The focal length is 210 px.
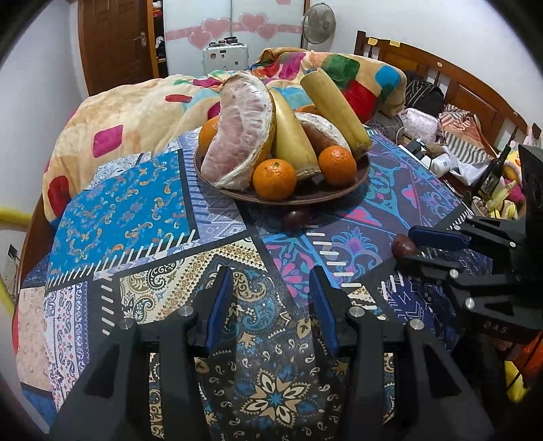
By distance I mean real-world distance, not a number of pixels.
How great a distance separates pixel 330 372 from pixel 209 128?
218 mm

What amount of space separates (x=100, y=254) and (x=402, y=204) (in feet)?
1.016

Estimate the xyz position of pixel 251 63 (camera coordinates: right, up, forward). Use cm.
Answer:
(-19.7, 149.3, 159.3)

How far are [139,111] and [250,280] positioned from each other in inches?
21.45

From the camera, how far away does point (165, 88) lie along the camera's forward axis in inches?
22.53

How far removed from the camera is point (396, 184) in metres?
0.215

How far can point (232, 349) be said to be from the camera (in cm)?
10.7

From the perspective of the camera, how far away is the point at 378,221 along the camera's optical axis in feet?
0.571

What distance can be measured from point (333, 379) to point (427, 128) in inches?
39.97

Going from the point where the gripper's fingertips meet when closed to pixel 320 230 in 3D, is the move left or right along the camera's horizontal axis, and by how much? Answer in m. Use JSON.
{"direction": "right", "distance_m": 0.040}

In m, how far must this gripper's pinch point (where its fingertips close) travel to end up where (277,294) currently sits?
0.016

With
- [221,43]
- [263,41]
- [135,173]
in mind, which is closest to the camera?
[135,173]

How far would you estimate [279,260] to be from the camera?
0.150 metres

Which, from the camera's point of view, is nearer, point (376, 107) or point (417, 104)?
point (376, 107)

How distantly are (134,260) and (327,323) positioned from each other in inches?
6.15

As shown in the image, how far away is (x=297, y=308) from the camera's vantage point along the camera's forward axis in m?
0.125

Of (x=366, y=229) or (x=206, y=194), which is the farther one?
(x=206, y=194)

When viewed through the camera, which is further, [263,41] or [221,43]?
[263,41]

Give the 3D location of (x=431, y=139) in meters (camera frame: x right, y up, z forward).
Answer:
(0.726, 0.361, 0.696)

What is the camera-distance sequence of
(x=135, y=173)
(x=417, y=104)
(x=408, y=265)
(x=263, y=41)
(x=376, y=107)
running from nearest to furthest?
1. (x=408, y=265)
2. (x=135, y=173)
3. (x=376, y=107)
4. (x=417, y=104)
5. (x=263, y=41)

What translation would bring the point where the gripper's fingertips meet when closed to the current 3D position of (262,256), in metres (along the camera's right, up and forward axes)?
(-0.007, 0.007, 0.022)

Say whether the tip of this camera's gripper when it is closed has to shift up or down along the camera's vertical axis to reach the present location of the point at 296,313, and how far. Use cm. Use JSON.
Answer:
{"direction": "down", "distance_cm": 2.5}

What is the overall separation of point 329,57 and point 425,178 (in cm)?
64.8

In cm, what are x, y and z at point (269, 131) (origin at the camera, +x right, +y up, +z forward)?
(-0.2, 6.9, 15.6)

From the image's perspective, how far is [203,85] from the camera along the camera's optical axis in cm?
69.8

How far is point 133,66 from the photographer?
1.447 metres

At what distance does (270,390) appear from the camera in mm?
89
